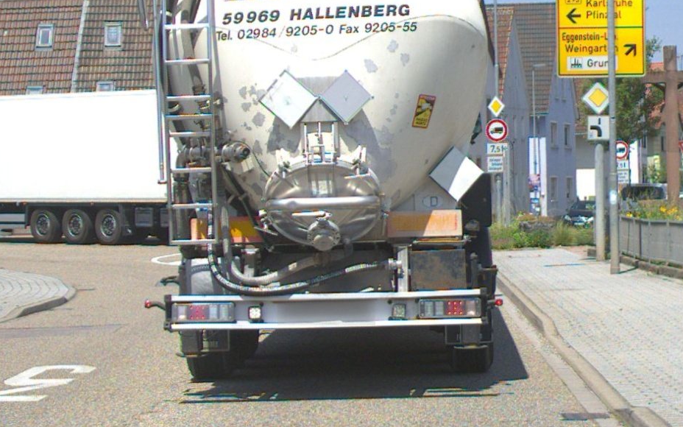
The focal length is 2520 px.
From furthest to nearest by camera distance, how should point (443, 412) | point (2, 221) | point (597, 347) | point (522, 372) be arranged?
point (2, 221) > point (597, 347) > point (522, 372) > point (443, 412)

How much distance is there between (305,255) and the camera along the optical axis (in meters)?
20.7

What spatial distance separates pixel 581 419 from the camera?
55.1 ft

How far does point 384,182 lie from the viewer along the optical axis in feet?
58.7

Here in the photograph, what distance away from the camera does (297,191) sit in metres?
17.9

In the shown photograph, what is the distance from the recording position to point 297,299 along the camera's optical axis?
17807mm

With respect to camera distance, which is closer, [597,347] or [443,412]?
[443,412]

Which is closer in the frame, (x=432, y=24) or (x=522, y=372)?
(x=432, y=24)

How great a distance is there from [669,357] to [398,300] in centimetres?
439

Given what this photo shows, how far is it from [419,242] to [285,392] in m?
1.81

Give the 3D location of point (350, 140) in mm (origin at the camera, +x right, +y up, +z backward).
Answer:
(63, 506, -17797)

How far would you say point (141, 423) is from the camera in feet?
56.3

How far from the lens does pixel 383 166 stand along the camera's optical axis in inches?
706

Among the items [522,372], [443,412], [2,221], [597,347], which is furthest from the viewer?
[2,221]

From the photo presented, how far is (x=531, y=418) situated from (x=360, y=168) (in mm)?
2173

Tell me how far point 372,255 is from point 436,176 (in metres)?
2.38

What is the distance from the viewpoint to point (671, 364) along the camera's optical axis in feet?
67.6

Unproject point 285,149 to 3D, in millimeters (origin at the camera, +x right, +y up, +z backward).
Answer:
(-399, 455, -17989)

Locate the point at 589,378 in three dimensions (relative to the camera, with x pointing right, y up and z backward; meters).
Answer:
(1.96, -1.30, -19.90)

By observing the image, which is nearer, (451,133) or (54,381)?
(451,133)

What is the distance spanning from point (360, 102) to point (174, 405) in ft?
8.52

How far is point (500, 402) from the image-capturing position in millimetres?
18267

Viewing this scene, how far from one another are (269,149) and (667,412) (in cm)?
373
